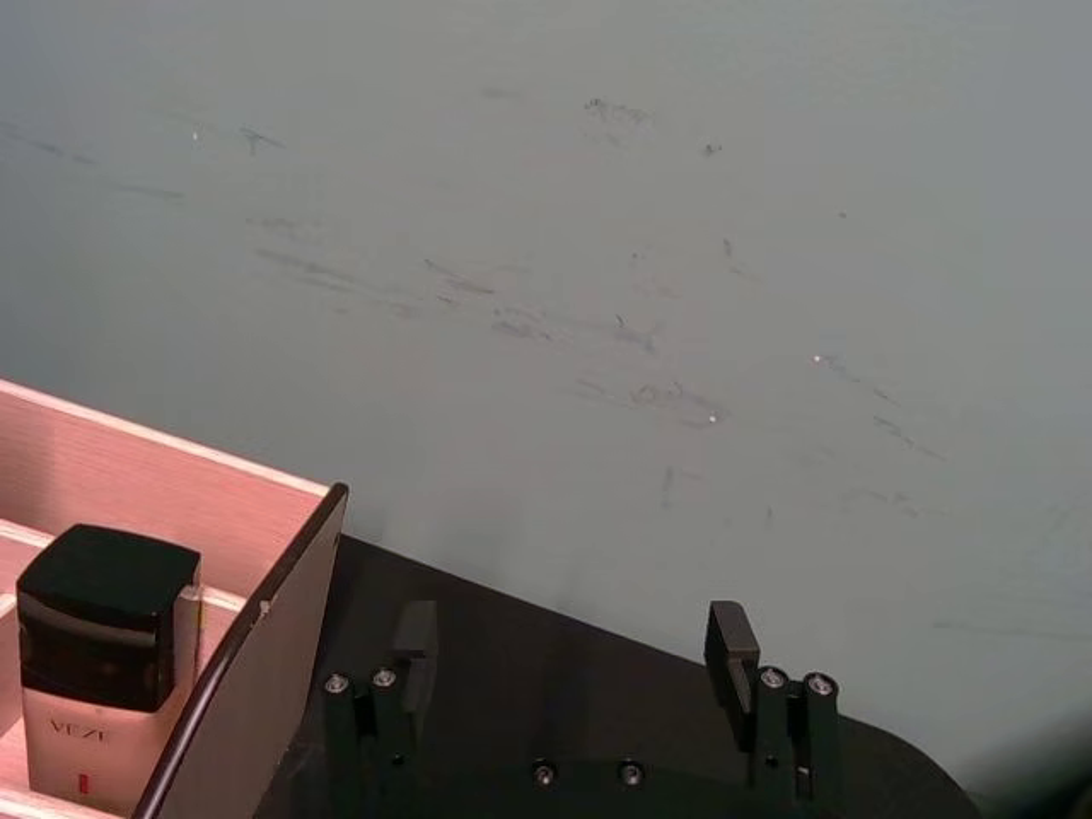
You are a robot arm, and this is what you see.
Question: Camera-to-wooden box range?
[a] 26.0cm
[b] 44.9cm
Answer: a

